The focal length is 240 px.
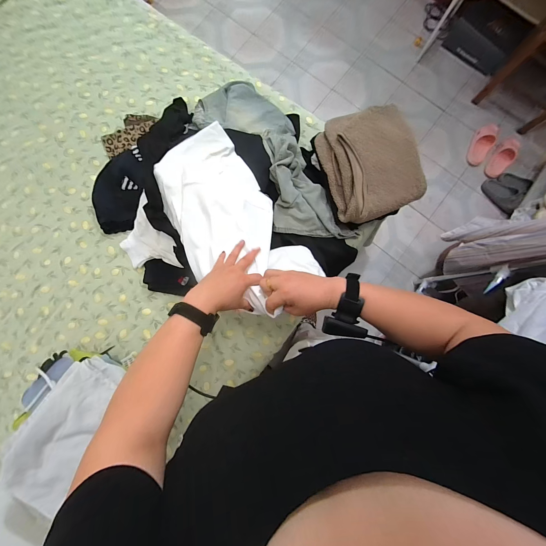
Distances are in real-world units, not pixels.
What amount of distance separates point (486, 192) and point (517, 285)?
0.989m

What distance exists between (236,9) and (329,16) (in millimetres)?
566

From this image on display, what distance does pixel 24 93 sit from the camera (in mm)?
810

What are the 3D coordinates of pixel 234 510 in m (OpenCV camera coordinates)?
(-0.063, 0.390, 0.390)

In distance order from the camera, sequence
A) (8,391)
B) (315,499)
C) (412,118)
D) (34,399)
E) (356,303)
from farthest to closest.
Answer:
(412,118)
(8,391)
(34,399)
(356,303)
(315,499)

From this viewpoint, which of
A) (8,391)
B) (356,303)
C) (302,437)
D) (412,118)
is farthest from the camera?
(412,118)

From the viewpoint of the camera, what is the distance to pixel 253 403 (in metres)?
0.481

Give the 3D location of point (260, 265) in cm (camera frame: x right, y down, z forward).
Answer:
(-2.7, -1.6, 52.6)

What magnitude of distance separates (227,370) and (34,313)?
0.621 meters

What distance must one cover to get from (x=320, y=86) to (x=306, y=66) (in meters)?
0.159

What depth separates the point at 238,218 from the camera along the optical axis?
572 millimetres

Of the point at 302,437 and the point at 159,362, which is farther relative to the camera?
the point at 302,437

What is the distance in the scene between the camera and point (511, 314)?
0.628 m

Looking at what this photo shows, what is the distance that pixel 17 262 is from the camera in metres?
0.750

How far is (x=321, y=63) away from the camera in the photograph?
4.610 feet

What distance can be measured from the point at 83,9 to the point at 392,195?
4.118ft

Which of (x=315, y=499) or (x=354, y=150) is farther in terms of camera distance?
(x=354, y=150)

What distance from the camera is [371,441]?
0.400 m

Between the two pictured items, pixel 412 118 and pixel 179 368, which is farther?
pixel 412 118

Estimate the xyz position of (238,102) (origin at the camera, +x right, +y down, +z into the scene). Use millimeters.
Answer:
(-107, -530, 737)

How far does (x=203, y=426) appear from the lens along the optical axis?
17.35 inches

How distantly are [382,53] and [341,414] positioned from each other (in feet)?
6.303

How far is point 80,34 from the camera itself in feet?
2.754
